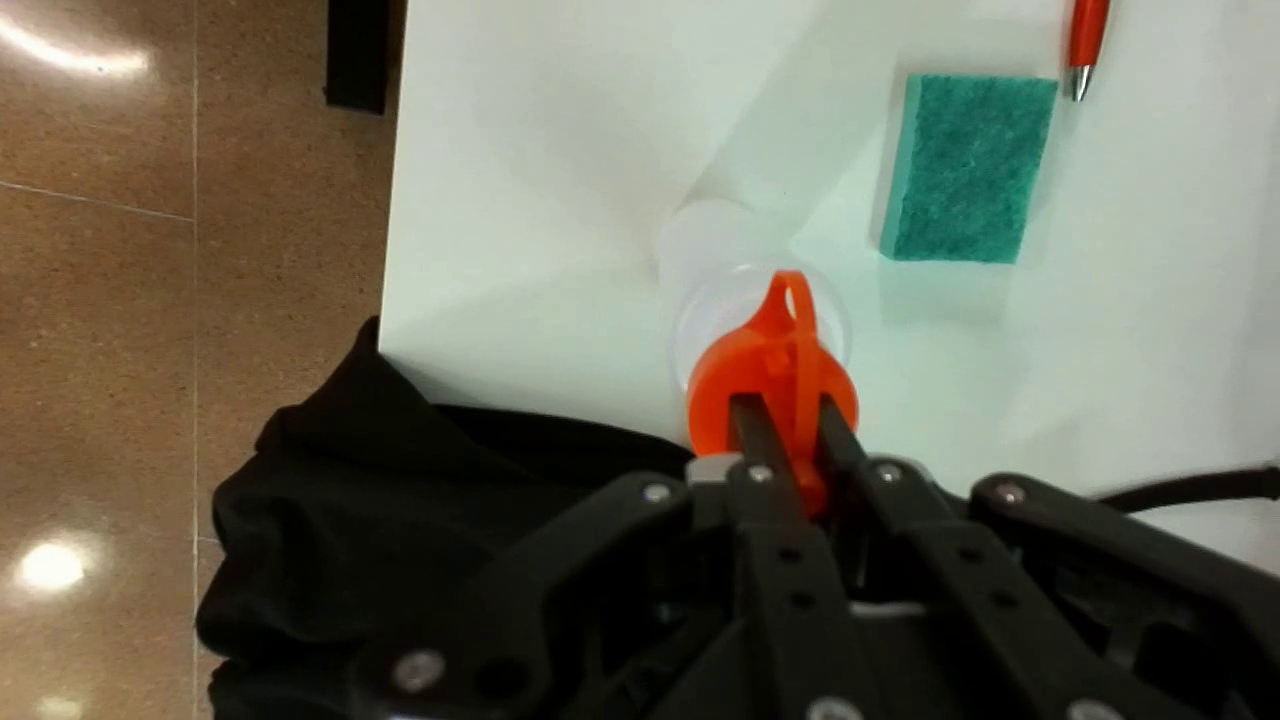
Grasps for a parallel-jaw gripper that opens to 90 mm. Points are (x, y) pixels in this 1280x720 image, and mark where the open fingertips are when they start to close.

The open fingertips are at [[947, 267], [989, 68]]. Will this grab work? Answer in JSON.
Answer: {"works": true}

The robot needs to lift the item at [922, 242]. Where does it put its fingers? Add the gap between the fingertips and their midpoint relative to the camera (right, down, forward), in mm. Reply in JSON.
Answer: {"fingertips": [[874, 169], [1047, 176]], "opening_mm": 82, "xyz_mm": [147, -88, 341]}

